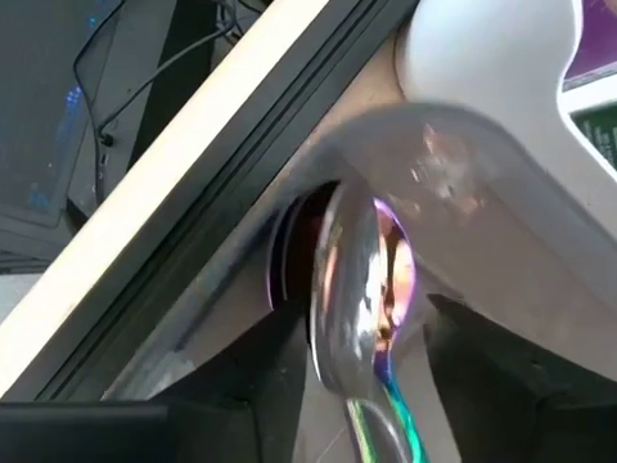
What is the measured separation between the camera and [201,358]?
13.4 cm

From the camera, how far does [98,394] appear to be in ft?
0.37

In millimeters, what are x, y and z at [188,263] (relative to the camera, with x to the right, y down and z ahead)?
(-34, 9, 118)

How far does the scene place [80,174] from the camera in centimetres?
44.7

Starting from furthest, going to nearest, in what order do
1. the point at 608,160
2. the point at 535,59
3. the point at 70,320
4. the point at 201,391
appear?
the point at 608,160 → the point at 70,320 → the point at 535,59 → the point at 201,391

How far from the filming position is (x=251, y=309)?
13.7cm

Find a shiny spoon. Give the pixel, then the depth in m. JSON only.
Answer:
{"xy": [351, 302], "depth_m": 0.112}

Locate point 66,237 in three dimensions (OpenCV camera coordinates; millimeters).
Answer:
(-255, 6, 446)

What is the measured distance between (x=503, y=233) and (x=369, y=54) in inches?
3.31

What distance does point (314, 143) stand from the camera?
0.14 m

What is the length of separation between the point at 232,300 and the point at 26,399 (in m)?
0.06

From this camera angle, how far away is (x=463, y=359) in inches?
3.12

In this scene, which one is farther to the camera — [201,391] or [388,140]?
[388,140]

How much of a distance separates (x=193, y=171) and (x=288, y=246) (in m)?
0.03

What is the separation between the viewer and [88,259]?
115 millimetres

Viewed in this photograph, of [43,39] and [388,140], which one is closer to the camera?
[388,140]

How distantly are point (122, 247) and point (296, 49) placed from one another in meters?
0.07

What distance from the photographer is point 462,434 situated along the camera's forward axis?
0.268ft
